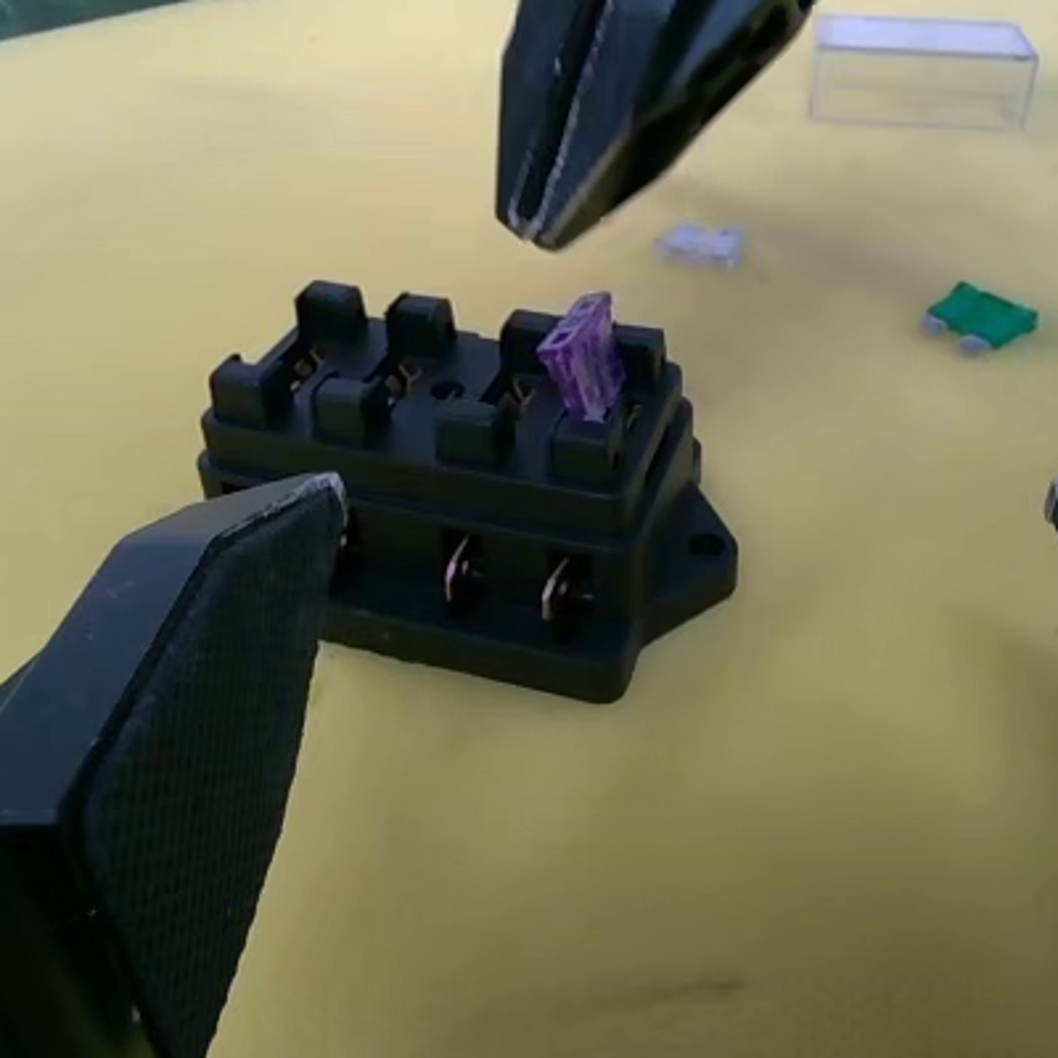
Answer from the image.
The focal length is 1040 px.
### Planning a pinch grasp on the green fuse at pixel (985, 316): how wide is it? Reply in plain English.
0.7 in

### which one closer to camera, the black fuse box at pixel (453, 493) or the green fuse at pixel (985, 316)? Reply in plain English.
The nearer one is the black fuse box.

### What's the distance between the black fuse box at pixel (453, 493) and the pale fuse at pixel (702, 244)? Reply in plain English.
Straight line: 4.9 in.

